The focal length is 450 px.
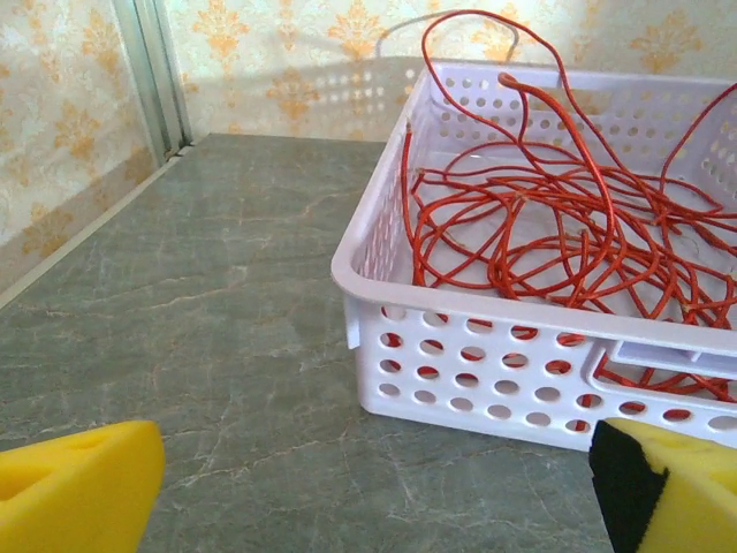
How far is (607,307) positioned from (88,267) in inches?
12.67

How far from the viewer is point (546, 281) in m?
0.275

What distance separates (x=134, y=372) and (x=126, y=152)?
332 mm

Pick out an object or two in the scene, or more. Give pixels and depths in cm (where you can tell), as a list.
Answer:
- red wires (560, 232)
- lilac basket (461, 369): 16.6 cm

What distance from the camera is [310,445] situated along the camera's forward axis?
192mm

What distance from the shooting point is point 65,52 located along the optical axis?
383 mm

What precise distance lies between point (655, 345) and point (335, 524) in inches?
4.88

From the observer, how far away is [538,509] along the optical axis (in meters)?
0.171

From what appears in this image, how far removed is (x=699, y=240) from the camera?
0.315 meters

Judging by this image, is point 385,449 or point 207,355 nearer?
point 385,449

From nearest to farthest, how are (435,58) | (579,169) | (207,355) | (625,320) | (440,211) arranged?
(625,320)
(207,355)
(440,211)
(579,169)
(435,58)

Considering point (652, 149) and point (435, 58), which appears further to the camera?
point (435, 58)

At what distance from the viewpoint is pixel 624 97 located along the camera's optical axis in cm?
38.2

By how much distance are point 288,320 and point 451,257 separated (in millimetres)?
114

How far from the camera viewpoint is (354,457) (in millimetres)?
187

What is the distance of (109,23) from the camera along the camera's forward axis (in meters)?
0.430

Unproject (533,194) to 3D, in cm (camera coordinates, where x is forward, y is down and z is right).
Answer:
(33.6, -6.2, 12.7)

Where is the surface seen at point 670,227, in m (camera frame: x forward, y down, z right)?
(0.325, -0.036, 0.223)
